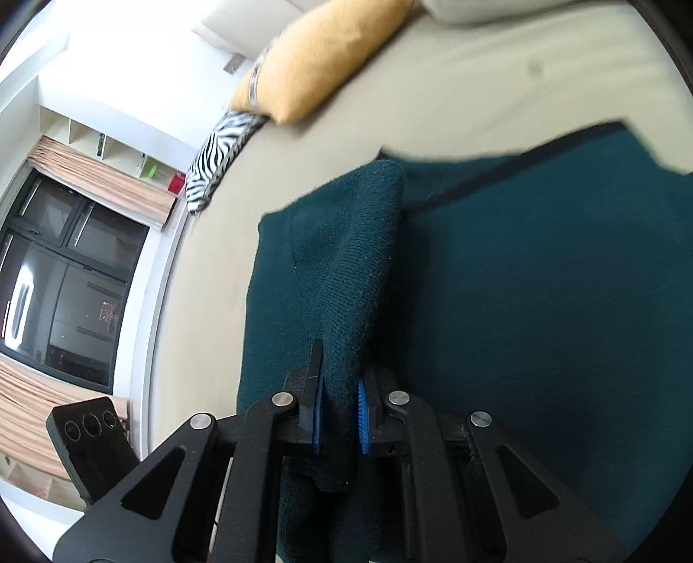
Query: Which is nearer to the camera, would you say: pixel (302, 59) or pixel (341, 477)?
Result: pixel (341, 477)
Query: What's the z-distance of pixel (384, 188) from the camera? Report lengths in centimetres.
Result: approx. 11.8 centimeters
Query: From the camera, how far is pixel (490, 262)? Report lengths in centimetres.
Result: approx. 11.1 centimeters
